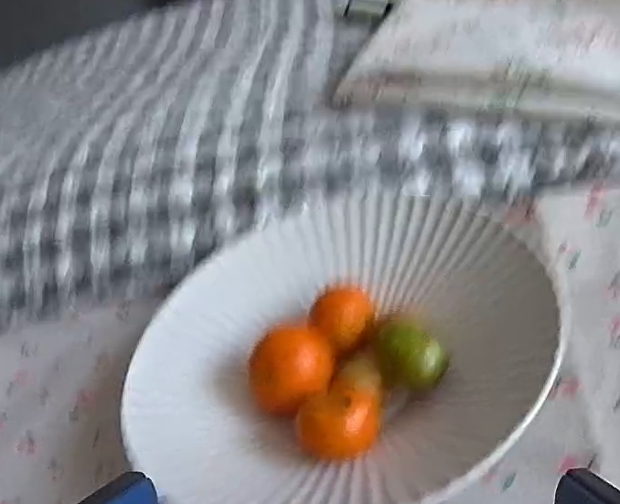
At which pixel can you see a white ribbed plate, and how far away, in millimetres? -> <210, 414>, 330 mm
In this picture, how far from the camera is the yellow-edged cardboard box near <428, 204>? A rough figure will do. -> This photo doesn't show any yellow-edged cardboard box.
